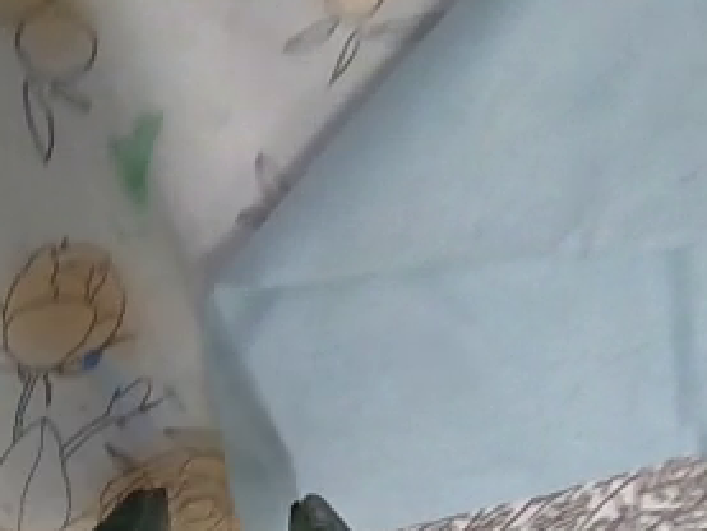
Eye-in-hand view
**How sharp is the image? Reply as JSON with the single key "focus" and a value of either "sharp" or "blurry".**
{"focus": "blurry"}

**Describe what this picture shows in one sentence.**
A light blue cloth with visible creases lies on a white surface printed with outlined tan and green floral-looking shapes, with two dark gripper tips at the bottom edge.

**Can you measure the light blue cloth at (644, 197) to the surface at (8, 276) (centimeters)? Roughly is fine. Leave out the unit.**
9

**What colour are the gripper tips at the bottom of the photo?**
The gripper tips are dark, close to black.

